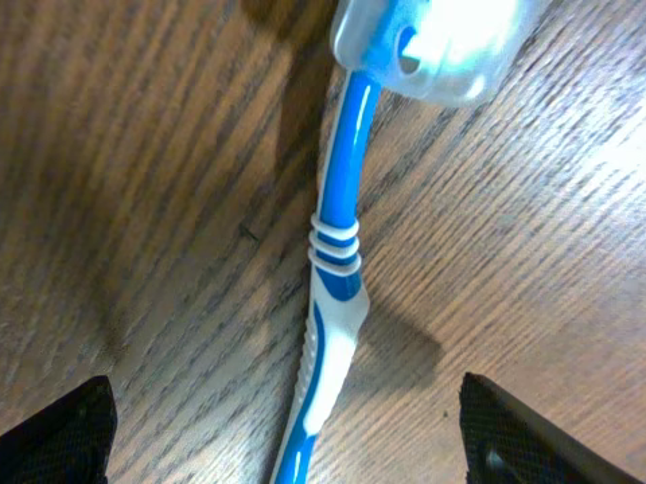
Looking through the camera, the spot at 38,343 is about 4 inches away.
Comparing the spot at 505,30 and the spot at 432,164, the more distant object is the spot at 432,164.
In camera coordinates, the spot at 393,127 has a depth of 3 inches.
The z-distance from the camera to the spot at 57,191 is 3 inches.
